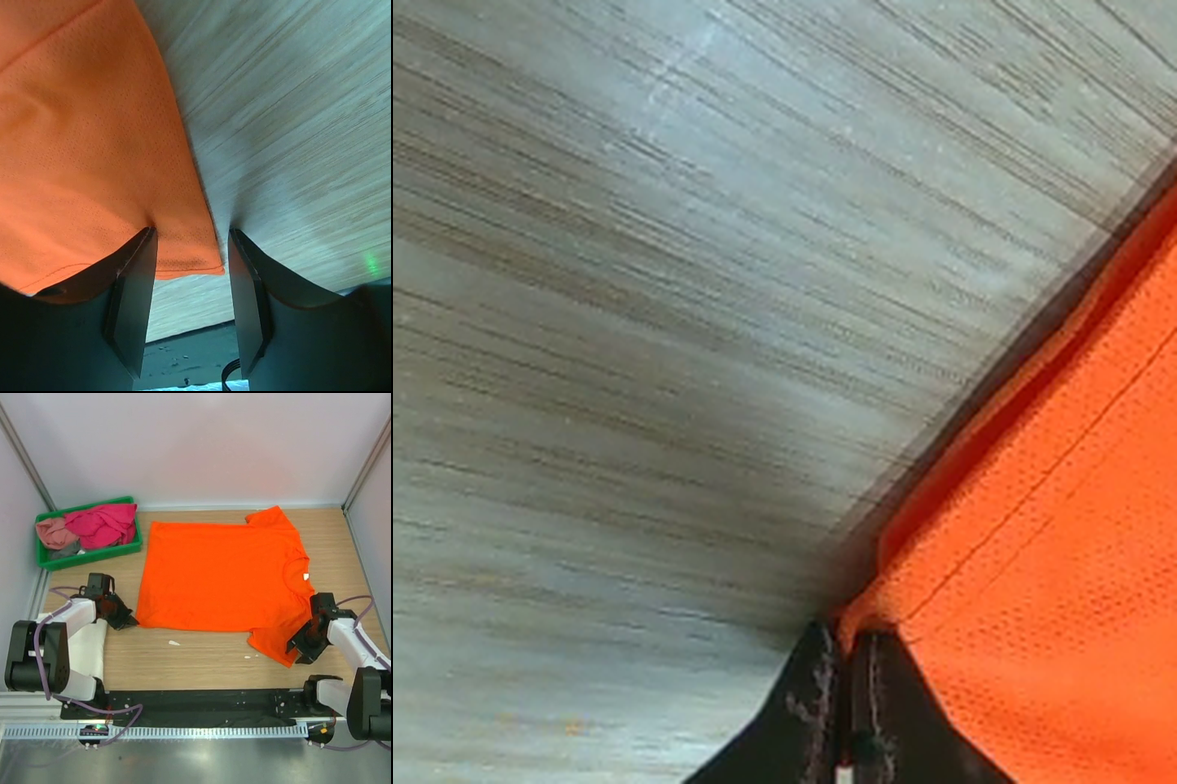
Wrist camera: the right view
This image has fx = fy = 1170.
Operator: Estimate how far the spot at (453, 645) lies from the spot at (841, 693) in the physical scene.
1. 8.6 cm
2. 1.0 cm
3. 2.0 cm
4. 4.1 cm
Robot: 4. 4.1 cm
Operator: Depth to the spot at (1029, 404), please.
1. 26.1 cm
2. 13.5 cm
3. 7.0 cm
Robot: 2. 13.5 cm
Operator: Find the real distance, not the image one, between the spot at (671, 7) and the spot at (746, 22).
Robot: 0.6 cm
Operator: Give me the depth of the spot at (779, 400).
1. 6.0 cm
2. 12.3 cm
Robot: 2. 12.3 cm
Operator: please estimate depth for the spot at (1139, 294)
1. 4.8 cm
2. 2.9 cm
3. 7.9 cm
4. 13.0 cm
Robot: 4. 13.0 cm
